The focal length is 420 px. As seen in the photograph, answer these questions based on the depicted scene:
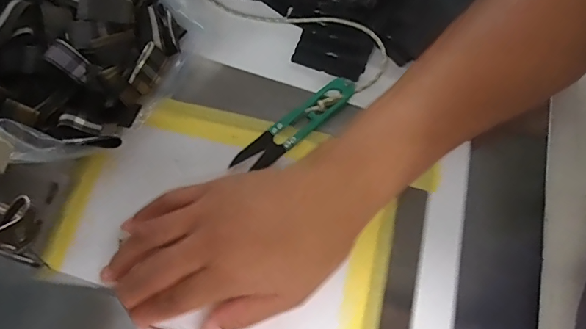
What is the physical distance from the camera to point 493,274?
28.1 cm

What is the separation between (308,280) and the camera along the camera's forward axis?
24.1cm

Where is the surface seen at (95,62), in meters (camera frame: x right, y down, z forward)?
(-0.134, -0.069, 0.283)

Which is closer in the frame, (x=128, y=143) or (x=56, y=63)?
(x=56, y=63)

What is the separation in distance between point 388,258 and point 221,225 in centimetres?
11.2

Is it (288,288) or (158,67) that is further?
(158,67)

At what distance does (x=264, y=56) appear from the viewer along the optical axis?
327mm

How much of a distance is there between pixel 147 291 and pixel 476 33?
251 mm

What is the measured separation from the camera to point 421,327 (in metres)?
0.264

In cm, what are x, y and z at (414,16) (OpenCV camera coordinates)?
(9.2, -11.2, 31.7)

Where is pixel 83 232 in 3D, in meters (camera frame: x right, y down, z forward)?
(-0.141, 0.046, 0.282)

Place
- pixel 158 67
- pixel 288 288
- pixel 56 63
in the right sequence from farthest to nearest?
pixel 158 67
pixel 56 63
pixel 288 288

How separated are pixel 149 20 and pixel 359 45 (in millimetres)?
156

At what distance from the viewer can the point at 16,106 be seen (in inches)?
10.25

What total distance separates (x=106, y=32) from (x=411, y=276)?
26.8 cm

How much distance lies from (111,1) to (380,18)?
0.635 feet

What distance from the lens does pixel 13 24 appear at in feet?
0.896

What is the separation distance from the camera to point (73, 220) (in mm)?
284

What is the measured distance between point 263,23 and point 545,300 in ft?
0.933

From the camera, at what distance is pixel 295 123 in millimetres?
306

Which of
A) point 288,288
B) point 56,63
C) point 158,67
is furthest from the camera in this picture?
point 158,67

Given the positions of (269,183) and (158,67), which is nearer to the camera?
(269,183)

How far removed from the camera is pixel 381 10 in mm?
307
